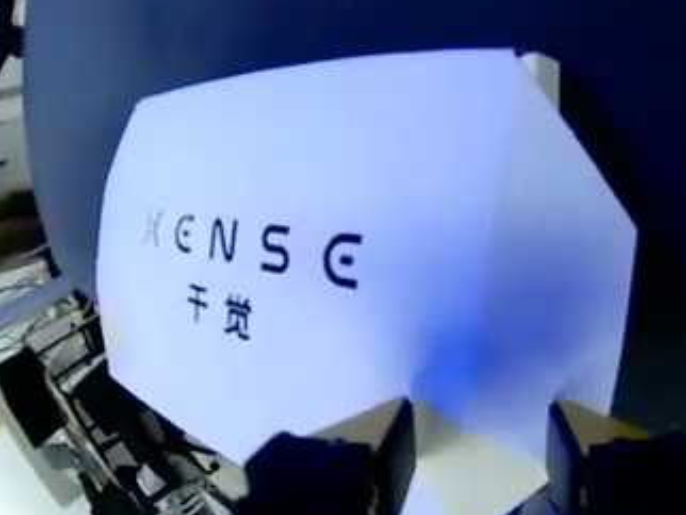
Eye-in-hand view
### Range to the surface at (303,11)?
Its depth is about 17.9 cm.

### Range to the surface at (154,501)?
Its depth is about 214.7 cm.

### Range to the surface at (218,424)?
Its depth is about 17.2 cm.

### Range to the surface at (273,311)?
Its depth is about 14.9 cm.

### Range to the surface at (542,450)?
Its depth is about 11.1 cm.

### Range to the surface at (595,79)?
Its depth is about 11.8 cm.

